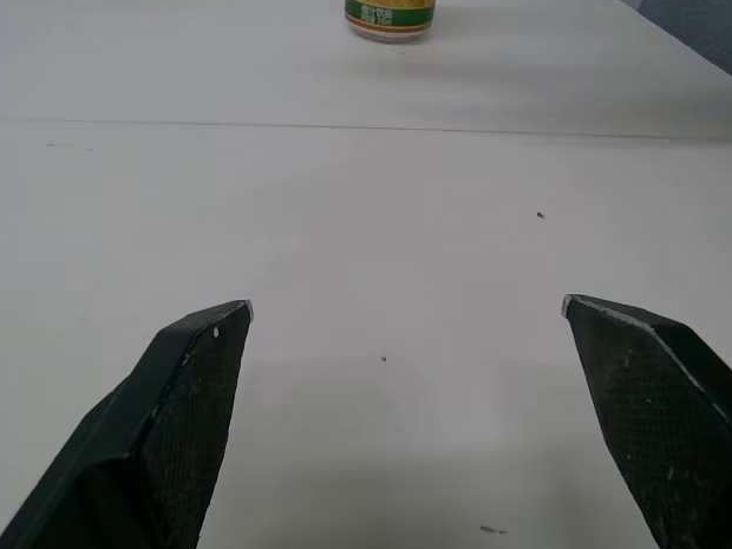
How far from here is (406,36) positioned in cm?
33.2

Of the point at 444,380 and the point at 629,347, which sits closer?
the point at 629,347

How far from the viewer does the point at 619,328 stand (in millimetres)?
82

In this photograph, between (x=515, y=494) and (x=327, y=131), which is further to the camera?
(x=327, y=131)

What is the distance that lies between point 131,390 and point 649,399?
3.04 inches

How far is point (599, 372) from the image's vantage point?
8.8cm

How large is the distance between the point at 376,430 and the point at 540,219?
12.6cm

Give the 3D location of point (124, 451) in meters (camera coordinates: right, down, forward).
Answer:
(-0.029, 0.021, 0.056)

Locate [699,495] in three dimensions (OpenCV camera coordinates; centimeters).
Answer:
(4.5, 3.0, 6.2)

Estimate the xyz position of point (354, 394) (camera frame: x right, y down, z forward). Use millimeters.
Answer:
(-3, 33, 127)

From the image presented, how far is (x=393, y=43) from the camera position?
1.119ft

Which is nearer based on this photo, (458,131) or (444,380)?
(444,380)

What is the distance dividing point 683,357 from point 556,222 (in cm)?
14.2

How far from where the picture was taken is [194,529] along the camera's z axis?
0.070m

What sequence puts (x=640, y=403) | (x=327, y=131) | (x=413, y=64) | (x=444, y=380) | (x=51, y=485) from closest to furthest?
1. (x=51, y=485)
2. (x=640, y=403)
3. (x=444, y=380)
4. (x=327, y=131)
5. (x=413, y=64)

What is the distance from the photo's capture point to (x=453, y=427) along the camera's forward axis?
0.123m

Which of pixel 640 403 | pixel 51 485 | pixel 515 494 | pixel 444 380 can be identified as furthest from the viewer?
pixel 444 380

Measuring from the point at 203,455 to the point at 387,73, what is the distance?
0.284 meters

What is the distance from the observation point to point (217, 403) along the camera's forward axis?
80 mm

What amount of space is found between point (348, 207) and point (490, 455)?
4.53 inches

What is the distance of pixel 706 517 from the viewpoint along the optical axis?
61 millimetres

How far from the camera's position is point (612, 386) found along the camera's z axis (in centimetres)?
8.4

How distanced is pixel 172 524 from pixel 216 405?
0.020 meters
